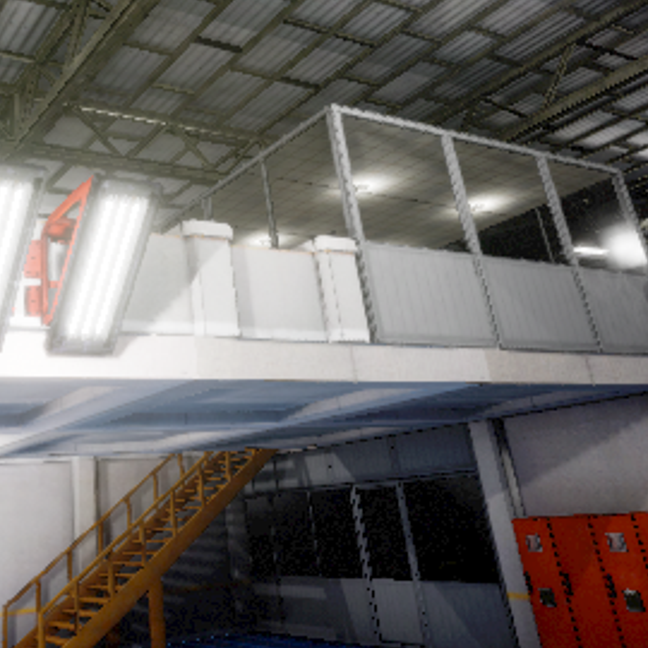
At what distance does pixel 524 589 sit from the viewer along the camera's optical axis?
48.5ft

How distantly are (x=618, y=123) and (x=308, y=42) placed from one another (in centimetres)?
775

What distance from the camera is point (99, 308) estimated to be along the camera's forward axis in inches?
252

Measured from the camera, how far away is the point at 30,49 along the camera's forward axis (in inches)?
405

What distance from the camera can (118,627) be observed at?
18015mm

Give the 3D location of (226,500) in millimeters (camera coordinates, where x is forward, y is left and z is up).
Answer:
(18086, 2295, -3764)

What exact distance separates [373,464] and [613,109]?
8587 millimetres

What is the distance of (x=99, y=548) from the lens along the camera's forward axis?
18.1 meters

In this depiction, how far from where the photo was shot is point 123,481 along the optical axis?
62.9 ft

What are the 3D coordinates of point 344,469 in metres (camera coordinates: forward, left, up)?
(18.19, -0.26, -2.98)

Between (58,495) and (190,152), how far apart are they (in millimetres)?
8764

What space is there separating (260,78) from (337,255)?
4956mm

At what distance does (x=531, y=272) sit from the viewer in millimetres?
11119

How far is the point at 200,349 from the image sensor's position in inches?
291

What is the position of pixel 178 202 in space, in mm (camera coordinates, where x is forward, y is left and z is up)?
(17233, 3325, 2760)

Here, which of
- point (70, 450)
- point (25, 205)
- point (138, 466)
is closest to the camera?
point (25, 205)

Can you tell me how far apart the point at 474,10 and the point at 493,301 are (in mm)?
4464

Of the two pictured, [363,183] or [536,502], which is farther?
[536,502]

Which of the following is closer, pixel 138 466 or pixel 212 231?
pixel 212 231

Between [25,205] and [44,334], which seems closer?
[25,205]

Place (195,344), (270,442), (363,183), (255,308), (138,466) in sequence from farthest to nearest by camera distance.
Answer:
(138,466), (270,442), (363,183), (255,308), (195,344)

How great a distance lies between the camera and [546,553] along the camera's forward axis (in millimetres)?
14057

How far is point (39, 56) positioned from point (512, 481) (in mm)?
10778
